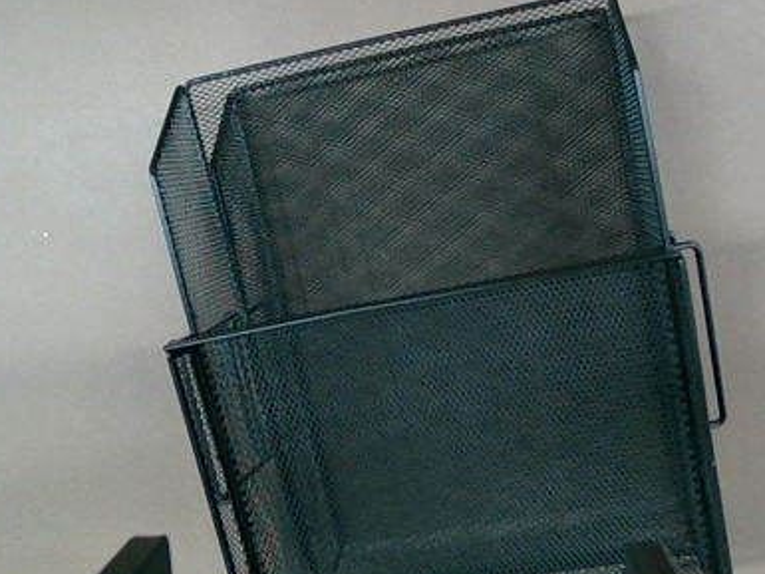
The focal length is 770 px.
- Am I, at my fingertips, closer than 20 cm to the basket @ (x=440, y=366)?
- no
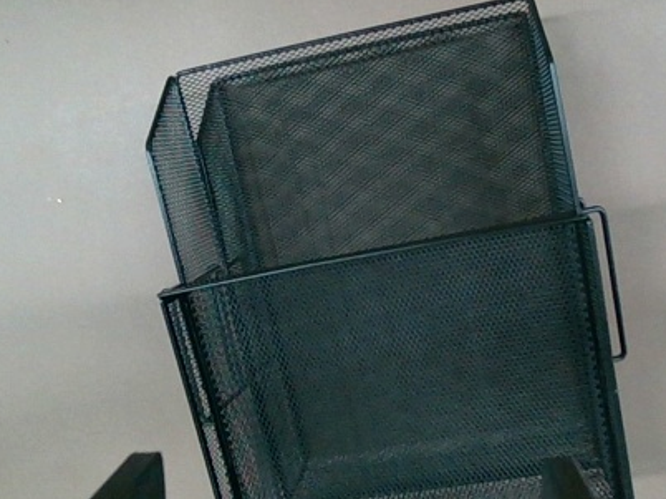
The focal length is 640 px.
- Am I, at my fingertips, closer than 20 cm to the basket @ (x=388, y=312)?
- no
